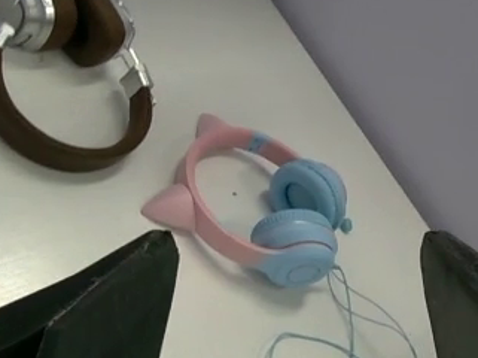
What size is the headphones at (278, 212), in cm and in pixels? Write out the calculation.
Physical span ≈ 17.0 cm
Endpoints: (182, 163), (337, 243)
Apparent span = √((337 − 182)² + (243 − 163)²) = 174 px
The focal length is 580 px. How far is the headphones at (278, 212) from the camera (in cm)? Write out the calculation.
Distance from the camera = focal length × physical span ÷ apparent span = 580 × 17.0 ÷ 174 = 56.7 cm
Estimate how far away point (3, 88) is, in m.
0.46
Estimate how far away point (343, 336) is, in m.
0.62
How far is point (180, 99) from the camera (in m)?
0.65
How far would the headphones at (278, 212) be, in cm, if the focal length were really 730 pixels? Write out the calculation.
Distance from the camera = focal length × physical span ÷ apparent span = 730 × 17.0 ÷ 174 = 71.3 cm
